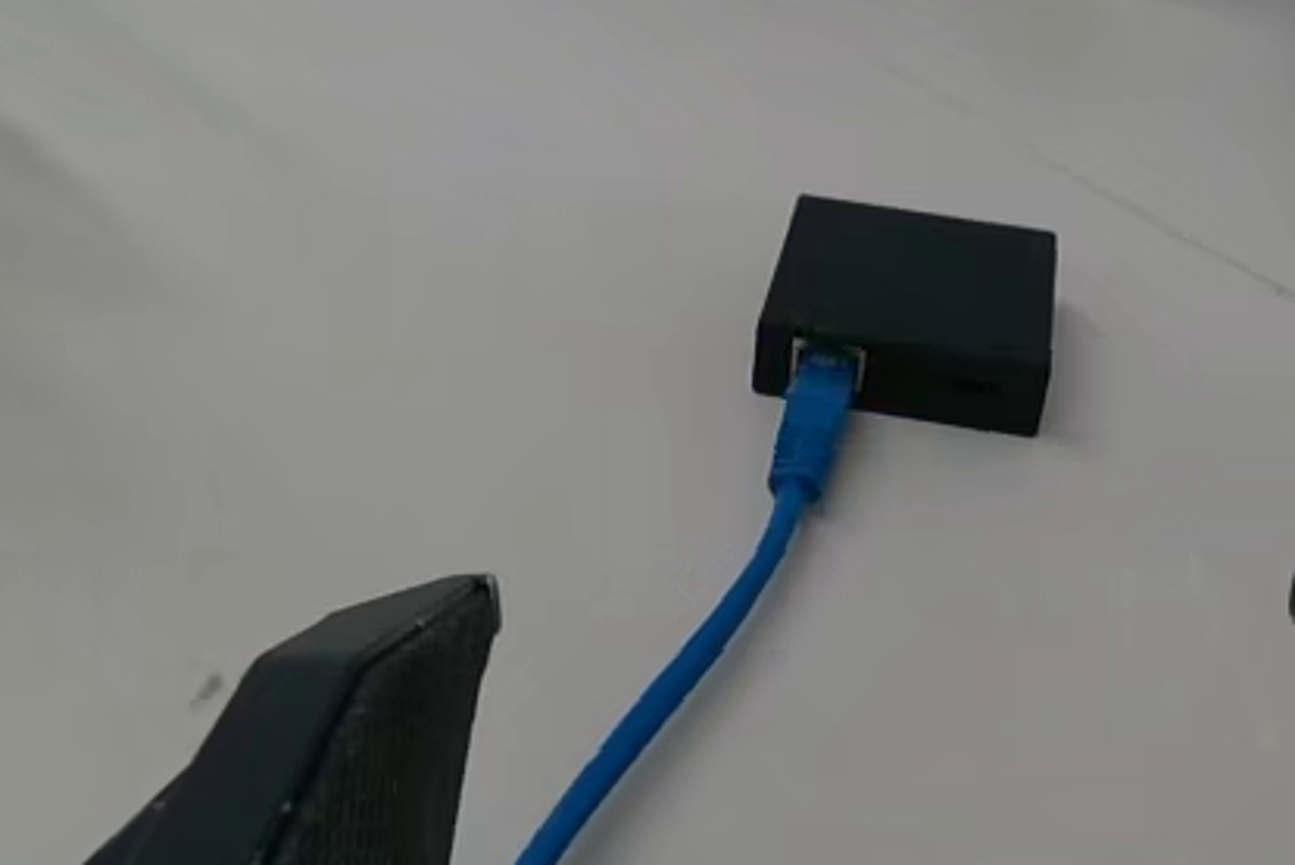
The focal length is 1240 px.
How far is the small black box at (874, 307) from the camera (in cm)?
24.0
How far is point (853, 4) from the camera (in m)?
0.373
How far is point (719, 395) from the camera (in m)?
0.245
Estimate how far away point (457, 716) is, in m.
0.094
